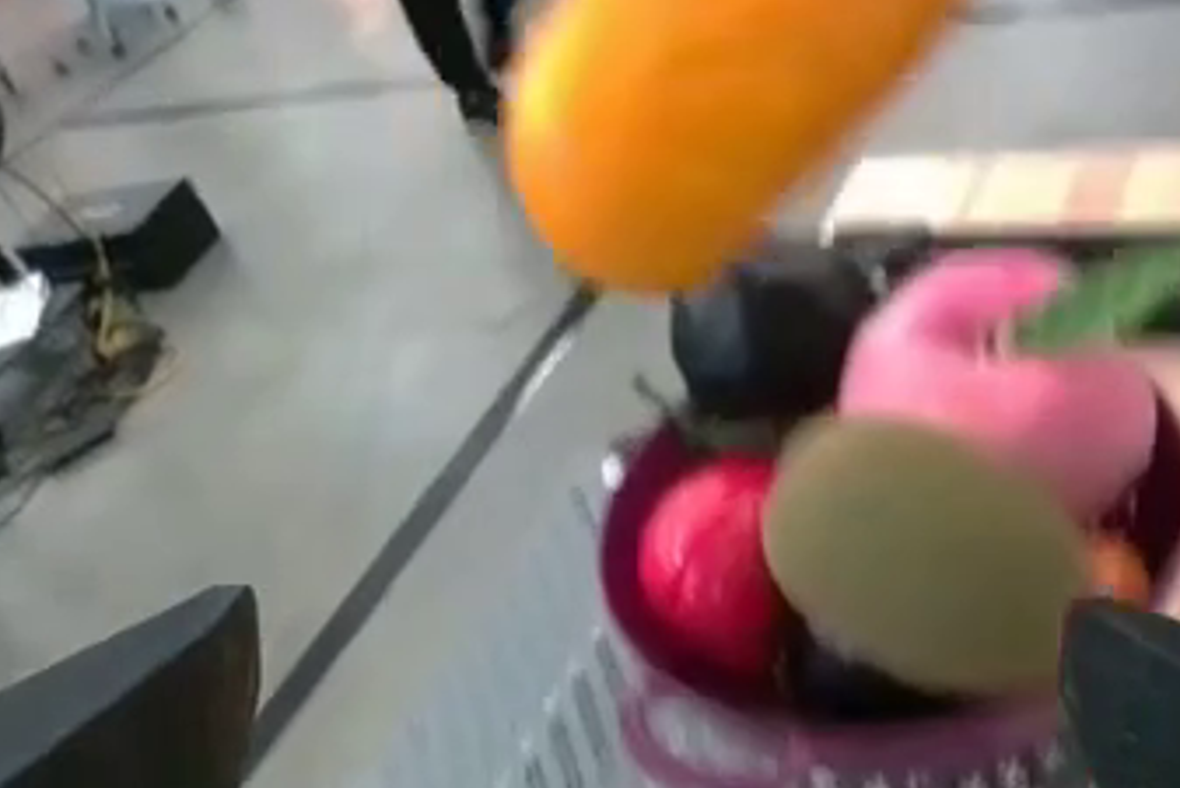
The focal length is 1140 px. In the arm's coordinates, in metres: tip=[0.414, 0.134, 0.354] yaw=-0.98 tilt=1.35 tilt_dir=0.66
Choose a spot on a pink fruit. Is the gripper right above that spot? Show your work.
Pink fruit: pixel (1055, 411)
Where the gripper would land: below the picture
Offset right in the picture ≈ 0.077 m
Offset up in the picture ≈ 0.137 m
Picture right, in the arm's axes = (cos(yaw), sin(yaw)) = (cos(-0.98), sin(-0.98)) = (0.557, -0.830)
Picture up, in the arm's axes = (-sin(yaw), cos(yaw)) = (0.830, 0.557)
Move = offset right × picture right + offset up × picture up = 0.077 × (0.557, -0.830) + 0.137 × (0.830, 0.557) = (0.157, 0.012) m
Target = tip + move = (0.414, 0.134) + (0.157, 0.012) = (0.571, 0.146) m
Distance to move = √(0.157² + 0.012²) = 0.157 m
Lined up (within 0.02 m)? 0.157 ≥ 0.02, so no
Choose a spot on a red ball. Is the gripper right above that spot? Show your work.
Red ball: pixel (705, 572)
Where the gripper would land: below the picture
Offset right in the picture ≈ -0.011 m
Offset up in the picture ≈ 0.141 m
Picture right, in the arm's axes = (cos(yaw), sin(yaw)) = (cos(-0.98), sin(-0.98)) = (0.557, -0.830)
Picture up, in the arm's axes = (-sin(yaw), cos(yaw)) = (0.830, 0.557)
Move = offset right × picture right + offset up × picture up = -0.011 × (0.557, -0.830) + 0.141 × (0.830, 0.557) = (0.111, 0.088) m
Target = tip + move = (0.414, 0.134) + (0.111, 0.088) = (0.525, 0.222) m
Distance to move = √(0.111² + 0.088²) = 0.142 m
Lined up (within 0.02 m)? 0.142 ≥ 0.02, so no
